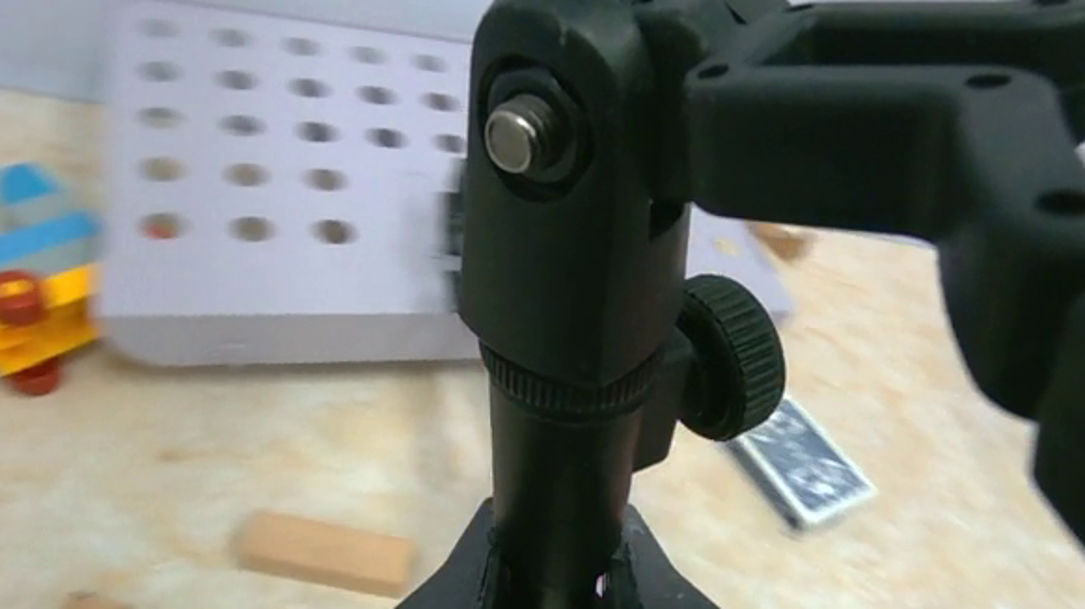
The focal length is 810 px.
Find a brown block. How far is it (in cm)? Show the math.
Position in the image: (332, 555)
Edge pixels: (237, 536), (409, 571)
Size in pixels = sqrt((409 - 237)**2 + (571 - 536)**2) = 176 px
Real size ~ 8.0 cm
Distance from the camera = focal length * real size / size in pixels = 810 * 8.0 / 176 = 36.8 cm
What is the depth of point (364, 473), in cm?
42.2
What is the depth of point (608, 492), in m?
0.11
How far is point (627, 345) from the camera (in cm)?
9.0
